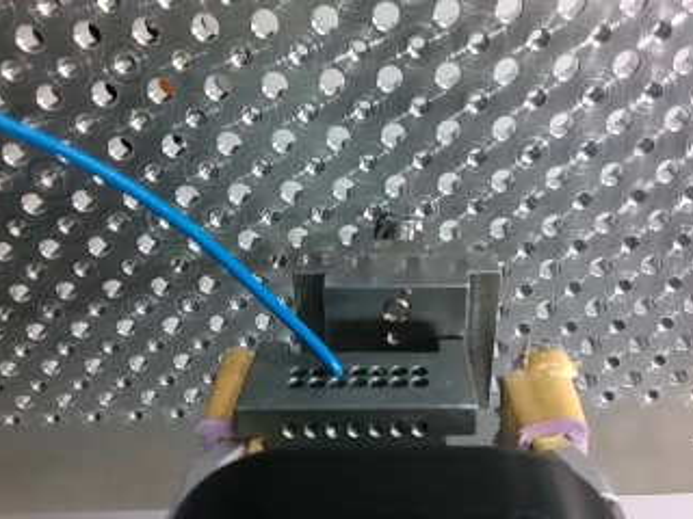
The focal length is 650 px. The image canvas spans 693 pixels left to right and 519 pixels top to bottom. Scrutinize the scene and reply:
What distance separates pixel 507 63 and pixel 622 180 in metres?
0.063

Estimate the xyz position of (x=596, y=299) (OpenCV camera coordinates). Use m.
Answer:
(0.104, 0.017, 0.265)

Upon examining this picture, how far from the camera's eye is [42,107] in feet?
0.789

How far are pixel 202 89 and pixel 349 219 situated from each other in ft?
0.231

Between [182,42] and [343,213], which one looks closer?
[182,42]

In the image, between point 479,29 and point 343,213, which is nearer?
point 479,29

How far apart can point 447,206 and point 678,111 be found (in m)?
0.087

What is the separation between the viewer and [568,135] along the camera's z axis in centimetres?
23.1

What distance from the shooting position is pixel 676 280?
0.259m

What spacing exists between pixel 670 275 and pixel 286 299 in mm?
157

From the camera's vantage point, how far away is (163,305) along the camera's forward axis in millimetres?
280

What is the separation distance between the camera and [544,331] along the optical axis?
0.898 ft

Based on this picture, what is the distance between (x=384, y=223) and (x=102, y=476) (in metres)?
0.202

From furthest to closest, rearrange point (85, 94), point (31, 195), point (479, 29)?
point (31, 195)
point (85, 94)
point (479, 29)

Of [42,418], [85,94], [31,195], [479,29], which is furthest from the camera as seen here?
[42,418]

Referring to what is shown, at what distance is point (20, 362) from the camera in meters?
0.301

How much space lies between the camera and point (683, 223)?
245mm

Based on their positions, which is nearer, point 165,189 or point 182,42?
point 182,42

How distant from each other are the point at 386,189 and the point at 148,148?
8.8 centimetres

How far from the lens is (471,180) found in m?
0.242

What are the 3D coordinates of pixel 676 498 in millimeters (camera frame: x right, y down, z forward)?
(167, 121, 319)

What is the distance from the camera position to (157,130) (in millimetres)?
242

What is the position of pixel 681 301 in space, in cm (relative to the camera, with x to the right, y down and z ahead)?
(13.8, 1.7, 26.2)
